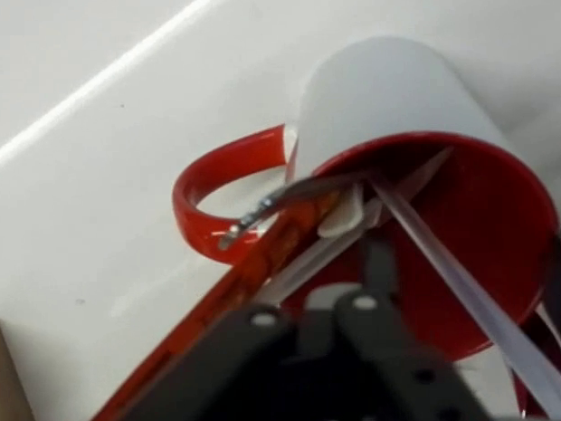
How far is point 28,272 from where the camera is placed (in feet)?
1.145

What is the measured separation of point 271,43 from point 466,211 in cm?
10.7

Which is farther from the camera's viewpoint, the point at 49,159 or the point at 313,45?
the point at 49,159

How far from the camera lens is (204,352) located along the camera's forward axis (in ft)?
0.365

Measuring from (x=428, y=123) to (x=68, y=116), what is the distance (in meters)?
0.180

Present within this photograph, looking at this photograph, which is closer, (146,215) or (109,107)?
(109,107)

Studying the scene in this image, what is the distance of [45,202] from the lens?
32.6 cm

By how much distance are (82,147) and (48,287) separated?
0.086m

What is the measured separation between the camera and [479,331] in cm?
22.5

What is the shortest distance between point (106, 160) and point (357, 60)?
0.417 ft

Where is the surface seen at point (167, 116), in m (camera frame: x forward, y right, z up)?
(0.299, -0.049, 0.042)

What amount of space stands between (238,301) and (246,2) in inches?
5.90

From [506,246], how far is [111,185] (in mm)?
185

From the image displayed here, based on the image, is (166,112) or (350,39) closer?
(350,39)

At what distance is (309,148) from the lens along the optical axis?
211 millimetres

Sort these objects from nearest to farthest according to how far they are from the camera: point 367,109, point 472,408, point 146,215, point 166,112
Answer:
point 472,408
point 367,109
point 166,112
point 146,215

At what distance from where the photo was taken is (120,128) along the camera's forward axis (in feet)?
0.996

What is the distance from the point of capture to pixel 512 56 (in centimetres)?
27.7

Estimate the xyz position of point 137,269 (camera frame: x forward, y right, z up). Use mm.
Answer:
(345, -72, -30)

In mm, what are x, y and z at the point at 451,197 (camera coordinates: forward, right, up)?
(263, 69, 5)

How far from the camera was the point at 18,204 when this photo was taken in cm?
32.7

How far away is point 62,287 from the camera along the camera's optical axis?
1.156 ft

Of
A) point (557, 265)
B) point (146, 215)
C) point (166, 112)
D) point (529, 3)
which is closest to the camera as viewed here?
point (557, 265)
